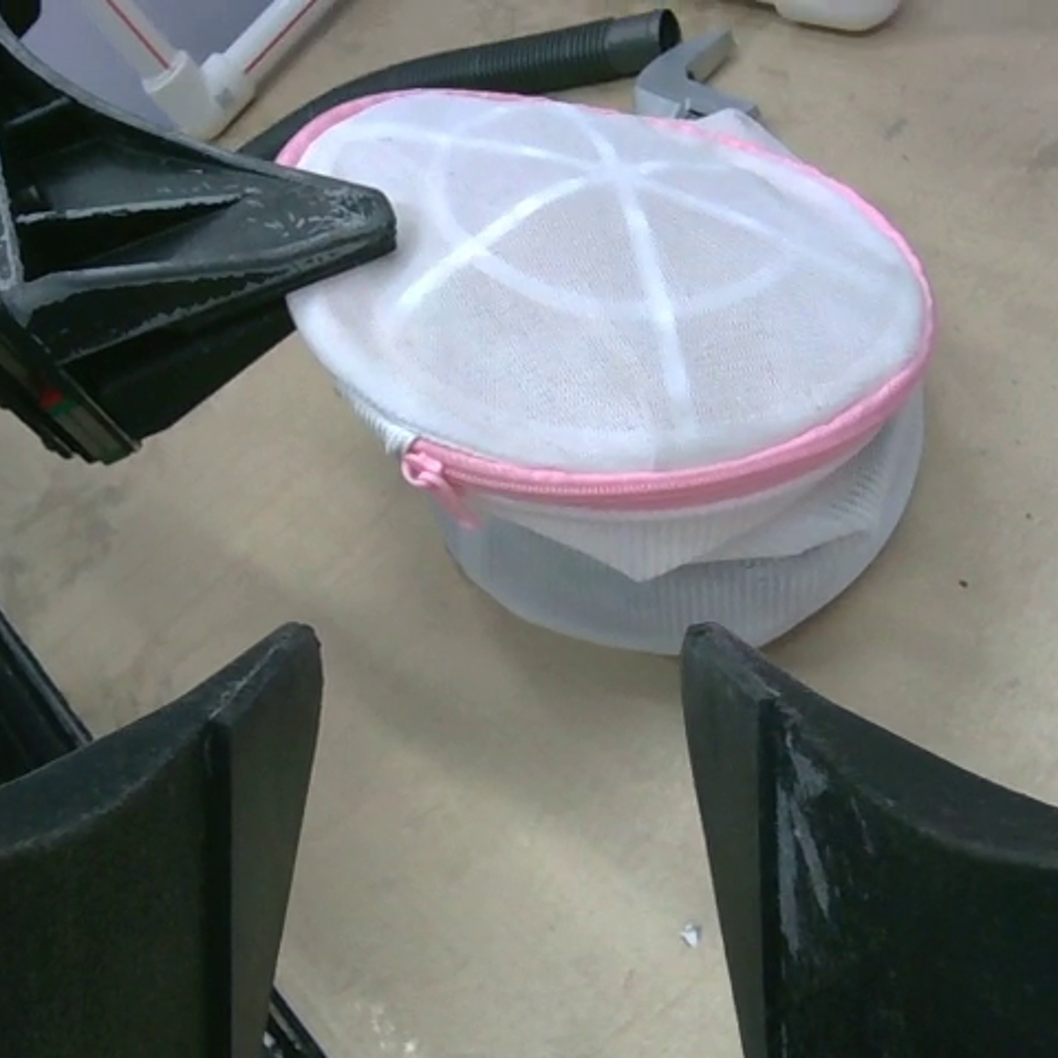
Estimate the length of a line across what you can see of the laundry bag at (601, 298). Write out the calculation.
Actual size: about 13.9 cm
Edges: (573, 636), (617, 114)
Size in the image = sqrt((617 - 573)^2 + (636 - 114)^2) = 524 px
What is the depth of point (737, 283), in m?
0.21
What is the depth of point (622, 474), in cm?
19.3
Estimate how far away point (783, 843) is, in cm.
9.4
